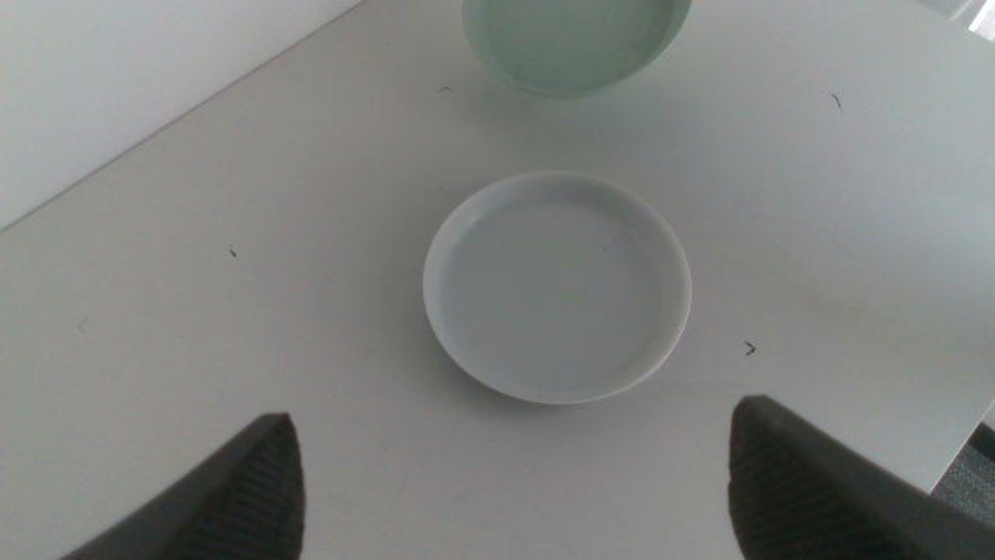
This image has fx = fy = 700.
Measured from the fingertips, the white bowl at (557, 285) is 41 centimetres away.
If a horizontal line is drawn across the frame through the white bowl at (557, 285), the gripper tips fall below it.
